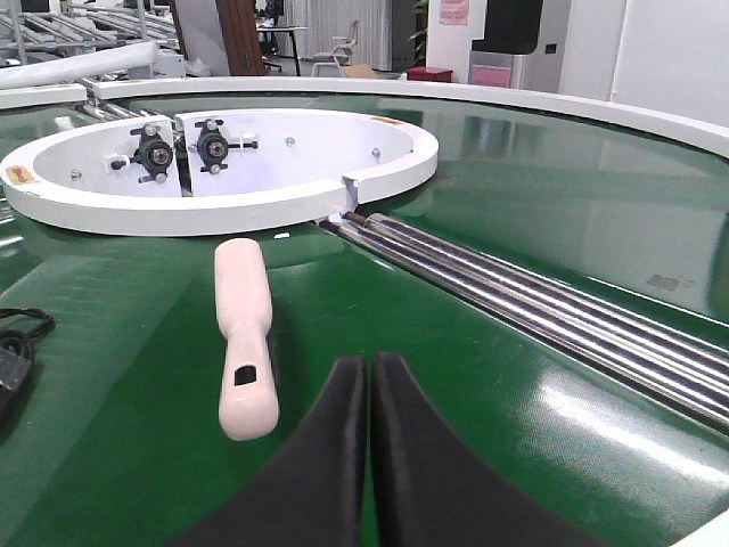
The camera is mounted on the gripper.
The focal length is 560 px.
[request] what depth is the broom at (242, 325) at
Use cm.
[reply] Approx. 35.1 cm.
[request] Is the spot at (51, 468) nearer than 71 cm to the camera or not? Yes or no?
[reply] Yes.
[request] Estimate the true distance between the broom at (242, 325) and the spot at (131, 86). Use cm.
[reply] Approx. 133.6 cm.
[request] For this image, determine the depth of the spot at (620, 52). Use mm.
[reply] Approx. 3183 mm.
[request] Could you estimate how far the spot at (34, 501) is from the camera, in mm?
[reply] Approx. 304 mm.
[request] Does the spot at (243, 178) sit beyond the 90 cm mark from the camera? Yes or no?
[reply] Yes.
